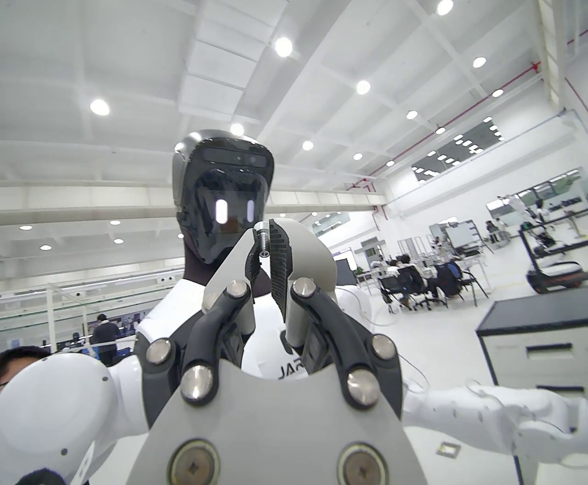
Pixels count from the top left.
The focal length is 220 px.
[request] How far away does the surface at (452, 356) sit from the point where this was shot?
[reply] 2.28 m.
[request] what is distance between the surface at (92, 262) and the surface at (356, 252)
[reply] 7.67 m.
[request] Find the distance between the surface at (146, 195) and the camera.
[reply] 4.88 m.
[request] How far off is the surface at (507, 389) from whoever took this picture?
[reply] 0.35 m.
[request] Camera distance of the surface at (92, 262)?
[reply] 5.99 m.
